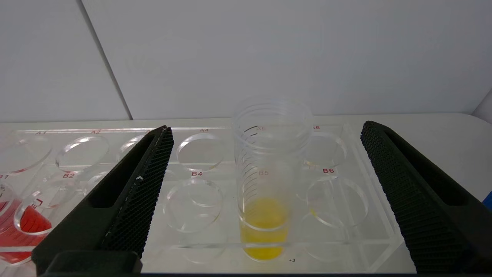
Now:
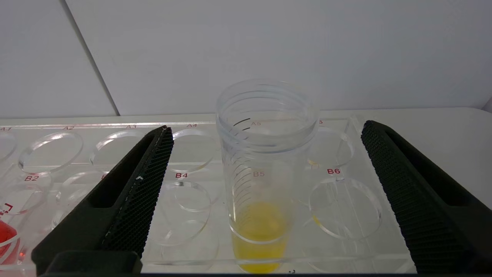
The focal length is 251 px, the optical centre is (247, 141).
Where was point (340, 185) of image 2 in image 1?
[335, 183]
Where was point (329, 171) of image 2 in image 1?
[324, 170]
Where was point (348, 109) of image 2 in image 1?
[344, 115]
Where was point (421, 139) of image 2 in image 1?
[409, 143]
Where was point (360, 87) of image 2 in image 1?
[354, 96]
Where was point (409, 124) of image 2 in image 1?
[399, 129]
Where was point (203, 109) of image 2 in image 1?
[213, 115]
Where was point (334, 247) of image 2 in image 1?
[328, 235]
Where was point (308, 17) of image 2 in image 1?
[307, 36]
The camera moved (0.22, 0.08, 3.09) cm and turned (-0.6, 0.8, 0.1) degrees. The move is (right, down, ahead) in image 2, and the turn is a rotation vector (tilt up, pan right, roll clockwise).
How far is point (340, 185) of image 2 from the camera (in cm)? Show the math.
In image 1: (335, 183)
Lens distortion: small
With the camera's turn undone = (335, 183) rotated by (0.6, -0.8, -0.1) degrees = (331, 180)
Parallax in x = 331 - 340 = -9 px, too small to triangulate
Depth by eye ≈ 20.0 cm
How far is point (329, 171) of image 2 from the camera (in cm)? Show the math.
In image 1: (324, 170)
Lens distortion: small
With the camera's turn undone = (324, 170) rotated by (0.6, -0.8, -0.1) degrees = (320, 167)
Parallax in x = 320 - 329 = -9 px, too small to triangulate
Depth by eye ≈ 21.1 cm
